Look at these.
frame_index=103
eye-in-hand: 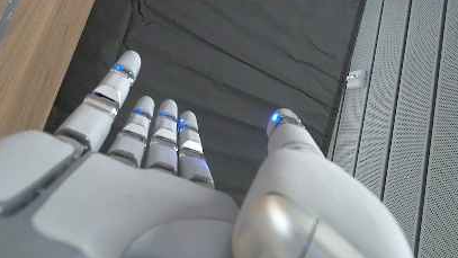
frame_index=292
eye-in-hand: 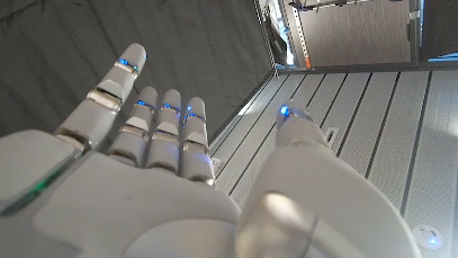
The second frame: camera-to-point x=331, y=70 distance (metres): 2.591
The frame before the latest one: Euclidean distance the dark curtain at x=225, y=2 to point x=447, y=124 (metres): 1.282
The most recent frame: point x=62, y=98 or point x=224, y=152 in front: point x=62, y=98
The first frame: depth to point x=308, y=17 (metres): 0.899
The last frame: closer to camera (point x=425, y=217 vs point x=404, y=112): point x=425, y=217
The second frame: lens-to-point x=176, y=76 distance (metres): 0.989
